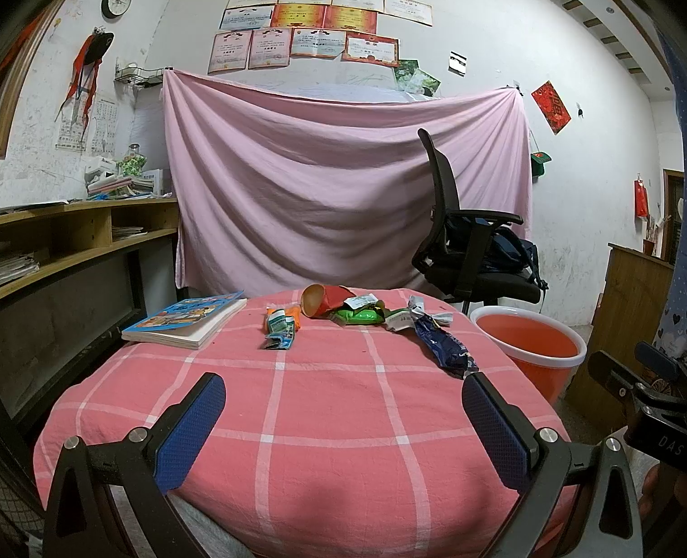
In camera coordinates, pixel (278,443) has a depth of 182 millimeters.
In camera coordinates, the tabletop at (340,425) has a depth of 208 millimeters.
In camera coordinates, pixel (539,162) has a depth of 1185 millimeters.
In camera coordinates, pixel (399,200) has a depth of 1202 millimeters.
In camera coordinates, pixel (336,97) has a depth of 1094 millimeters.
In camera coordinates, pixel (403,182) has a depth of 1192 millimeters.
